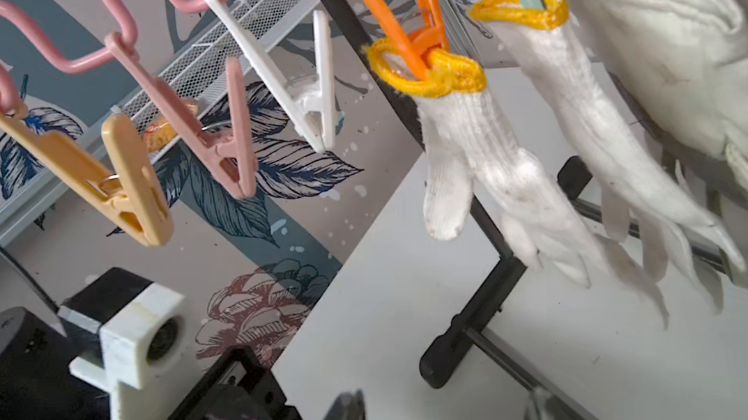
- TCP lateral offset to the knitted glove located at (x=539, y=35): right by 4.6 centimeters
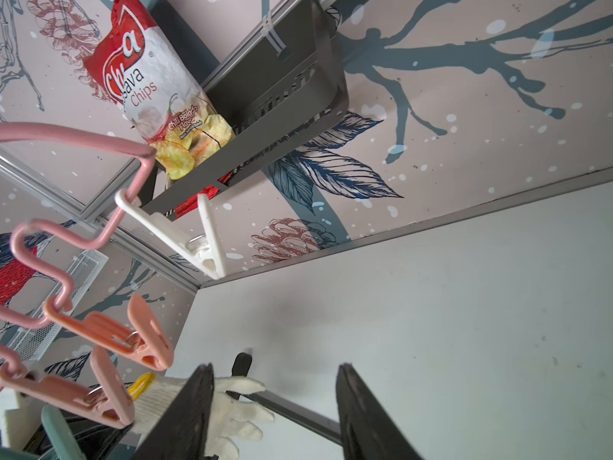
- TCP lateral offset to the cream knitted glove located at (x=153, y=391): left by 12.7 centimeters
